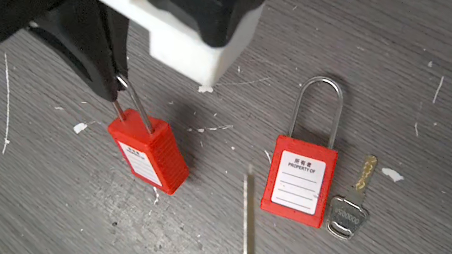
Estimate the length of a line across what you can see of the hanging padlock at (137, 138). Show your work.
Real size ≈ 3.4 cm
Opposite edges: (120, 149), (165, 122)
Size in the image = √((165 - 120)² + (149 - 122)²) = 52 px
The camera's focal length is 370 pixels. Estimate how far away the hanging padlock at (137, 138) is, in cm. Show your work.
Depth = focal length · real size / size in the image = 370 · 3.4 / 52 = 24.2 cm
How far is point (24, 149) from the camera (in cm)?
30.0
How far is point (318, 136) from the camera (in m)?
0.246
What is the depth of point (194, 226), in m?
0.259
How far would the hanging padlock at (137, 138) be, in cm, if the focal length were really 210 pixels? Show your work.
Depth = focal length · real size / size in the image = 210 · 3.4 / 52 = 13.7 cm
